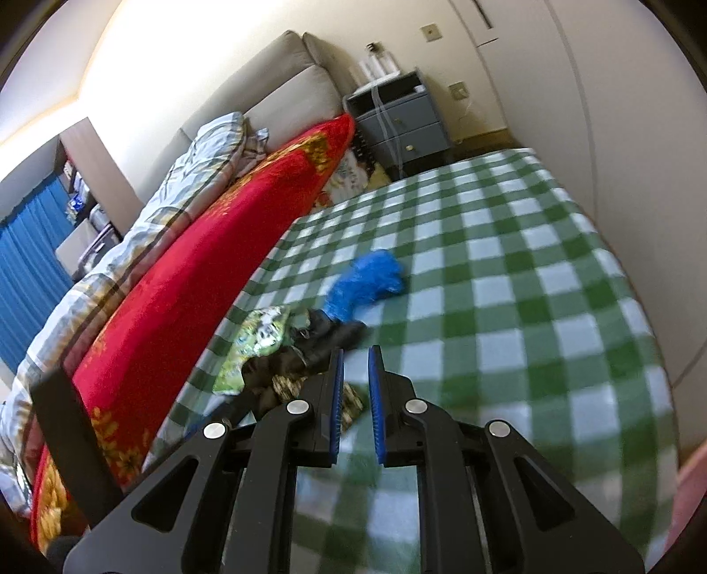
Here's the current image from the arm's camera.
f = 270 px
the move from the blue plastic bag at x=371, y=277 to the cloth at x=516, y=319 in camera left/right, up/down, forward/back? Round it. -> right by 10 cm, down by 3 cm, back by 8 cm
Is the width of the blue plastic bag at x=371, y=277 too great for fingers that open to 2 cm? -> yes
